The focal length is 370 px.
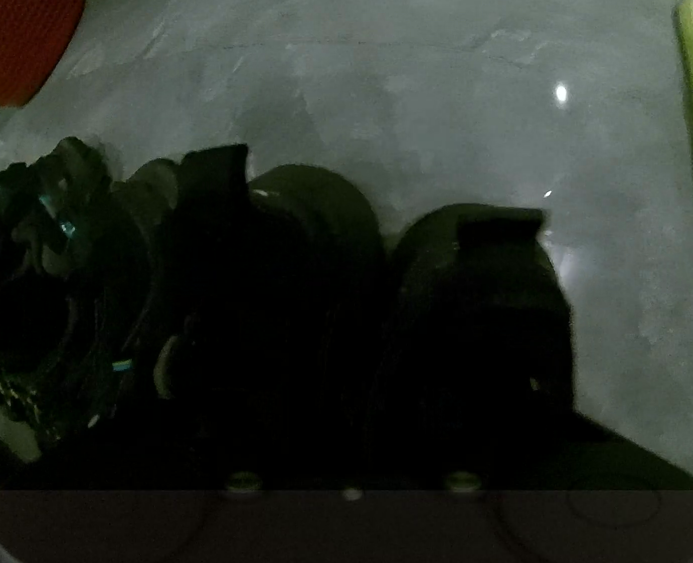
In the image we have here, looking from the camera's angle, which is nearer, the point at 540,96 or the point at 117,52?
the point at 540,96

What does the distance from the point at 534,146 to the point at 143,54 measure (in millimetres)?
328

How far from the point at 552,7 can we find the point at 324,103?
0.184 m

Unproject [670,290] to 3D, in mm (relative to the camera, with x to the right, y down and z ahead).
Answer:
(213, 2, 179)

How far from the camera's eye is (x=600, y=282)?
0.191m

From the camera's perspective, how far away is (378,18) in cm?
21.2

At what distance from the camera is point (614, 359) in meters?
0.190

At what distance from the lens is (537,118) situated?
0.637 feet

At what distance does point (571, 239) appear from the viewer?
0.636 ft

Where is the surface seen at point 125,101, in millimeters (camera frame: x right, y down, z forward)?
(-196, -162, 262)

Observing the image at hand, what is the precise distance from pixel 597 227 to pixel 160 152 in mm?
310

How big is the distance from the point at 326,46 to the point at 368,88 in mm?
48

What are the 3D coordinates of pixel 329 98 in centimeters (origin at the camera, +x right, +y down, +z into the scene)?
(-1.2, -11.9, 22.2)

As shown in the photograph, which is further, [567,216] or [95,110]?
[95,110]

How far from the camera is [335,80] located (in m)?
0.221

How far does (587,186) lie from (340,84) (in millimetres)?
168

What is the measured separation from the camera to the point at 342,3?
0.711 feet

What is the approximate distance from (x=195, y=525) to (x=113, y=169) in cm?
31.1

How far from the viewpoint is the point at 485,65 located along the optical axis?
19.9 centimetres

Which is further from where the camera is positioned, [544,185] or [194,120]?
[194,120]

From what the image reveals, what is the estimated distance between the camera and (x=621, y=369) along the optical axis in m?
0.189
